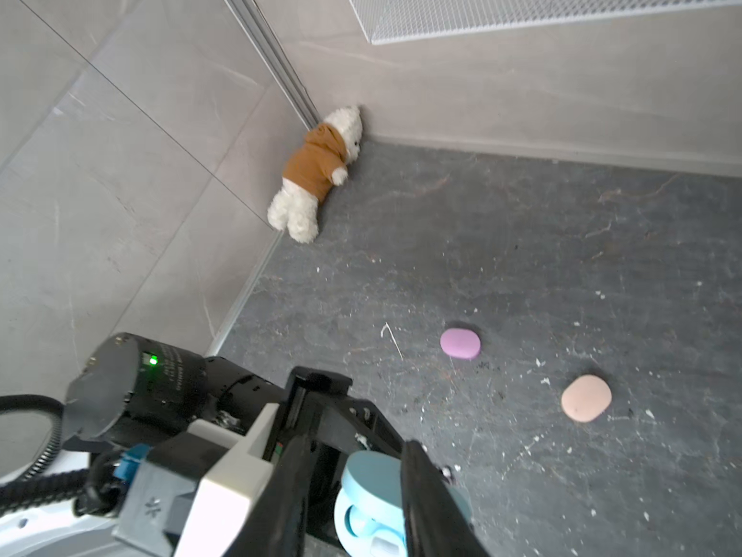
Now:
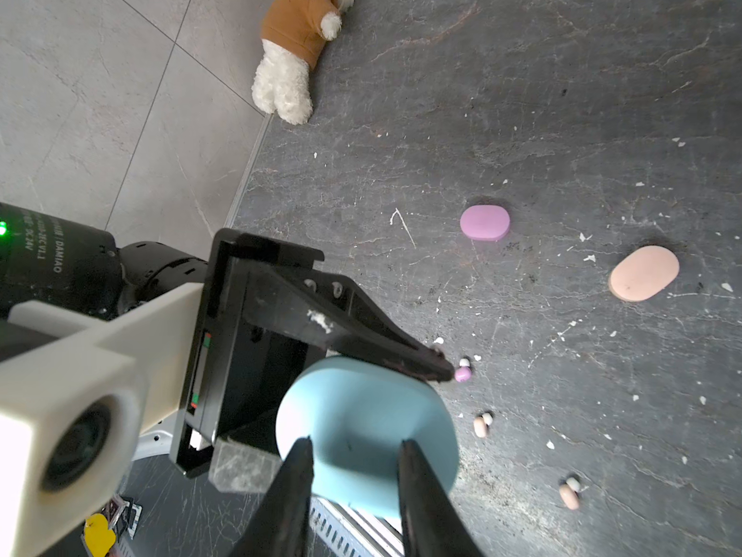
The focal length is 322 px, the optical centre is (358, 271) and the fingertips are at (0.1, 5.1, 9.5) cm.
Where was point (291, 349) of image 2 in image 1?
[327, 455]
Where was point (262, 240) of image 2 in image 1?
[320, 376]
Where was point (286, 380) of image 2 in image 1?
[321, 476]
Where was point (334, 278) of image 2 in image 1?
[364, 404]
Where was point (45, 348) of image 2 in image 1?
[229, 455]
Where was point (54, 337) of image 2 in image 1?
[225, 447]
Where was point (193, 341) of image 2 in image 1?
[266, 447]
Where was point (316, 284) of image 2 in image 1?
[355, 411]
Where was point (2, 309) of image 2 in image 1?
[147, 418]
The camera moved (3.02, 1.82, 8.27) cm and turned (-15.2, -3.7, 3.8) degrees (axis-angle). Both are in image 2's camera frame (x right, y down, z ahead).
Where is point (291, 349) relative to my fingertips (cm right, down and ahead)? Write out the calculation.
In image 1: (327, 455)
Lens distortion: small
Corrected for the turn = (327, 455) rotated by (15.2, 3.7, -3.8) degrees = (358, 355)
Parallax in x = 358 - 291 = 67 px
Pixels from centre = 358 - 358 = 0 px
Depth = (focal length * move right - pixels from centre * move ahead) / parallax = (322 * 3.02 - 0 * 8.27) / 67 = (972.44 - 0) / 67 = 972.44 / 67 = 14.5 cm
Right of the camera ≈ -3.0 cm
Down from the camera ≈ 3.3 cm
Offset = (right, down, depth) - fingertips = (-3.0, 3.3, 14.5) - (0.1, 5.1, 9.5) = (-3.1, -1.8, 5.0) cm
Would closing now pinch that exact spot? no
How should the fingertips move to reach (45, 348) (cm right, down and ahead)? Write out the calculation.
In image 1: (229, 455)
Lens distortion: small
Corrected for the turn = (229, 455) rotated by (15.2, 3.7, -3.8) degrees = (273, 358)
Parallax in x = 273 - 45 = 228 px
Pixels from centre = 273 - 358 = -85 px
Depth = (focal length * move right - pixels from centre * move ahead) / parallax = (322 * 3.02 - (-85) * 8.27) / 228 = (972.44 - (-702.95)) / 228 = 1675.39 / 228 = 7.3 cm
Right of the camera = (x - centre x) * depth / focal length = (45 - 358) * 7.3 / 322 = -7.1 cm
Down from the camera = (y - centre y) * depth / focal length = (348 - 271) * 7.3 / 322 = 1.7 cm
Offset = (right, down, depth) - fingertips = (-7.1, 1.7, 7.3) - (0.1, 5.1, 9.5) = (-7.2, -3.4, -2.2) cm
Would closing now pinch that exact spot? no
